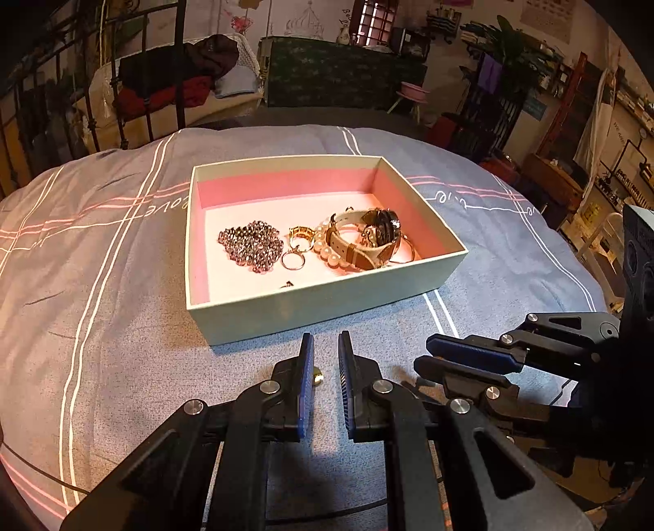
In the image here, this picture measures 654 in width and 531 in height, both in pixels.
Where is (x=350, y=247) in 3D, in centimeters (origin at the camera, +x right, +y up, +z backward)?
(1.7, 2.1, -19.0)

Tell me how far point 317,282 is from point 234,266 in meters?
0.09

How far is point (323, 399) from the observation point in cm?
13.9

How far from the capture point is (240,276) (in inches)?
7.36

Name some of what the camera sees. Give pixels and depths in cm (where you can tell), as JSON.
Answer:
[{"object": "watch", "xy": [368, 241]}, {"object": "pale green box", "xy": [327, 311], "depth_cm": 16.3}, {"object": "silver chain", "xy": [251, 245]}, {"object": "grey-blue blanket", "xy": [102, 286]}]

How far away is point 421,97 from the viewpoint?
2.06 metres

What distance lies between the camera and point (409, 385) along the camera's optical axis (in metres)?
0.15

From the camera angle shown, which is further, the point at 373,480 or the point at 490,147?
the point at 490,147

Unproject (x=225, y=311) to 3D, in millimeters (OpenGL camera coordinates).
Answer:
(-53, -18, -122)

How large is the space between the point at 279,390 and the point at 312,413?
0.07 meters

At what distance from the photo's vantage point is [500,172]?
5.361ft

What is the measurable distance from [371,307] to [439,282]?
6.8 cm

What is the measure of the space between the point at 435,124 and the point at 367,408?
2.28m

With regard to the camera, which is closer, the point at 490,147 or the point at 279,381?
the point at 279,381

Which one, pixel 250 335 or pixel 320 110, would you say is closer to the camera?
pixel 250 335

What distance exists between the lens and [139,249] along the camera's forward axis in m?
0.20

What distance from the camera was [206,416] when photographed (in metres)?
0.06

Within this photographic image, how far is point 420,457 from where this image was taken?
4.8cm
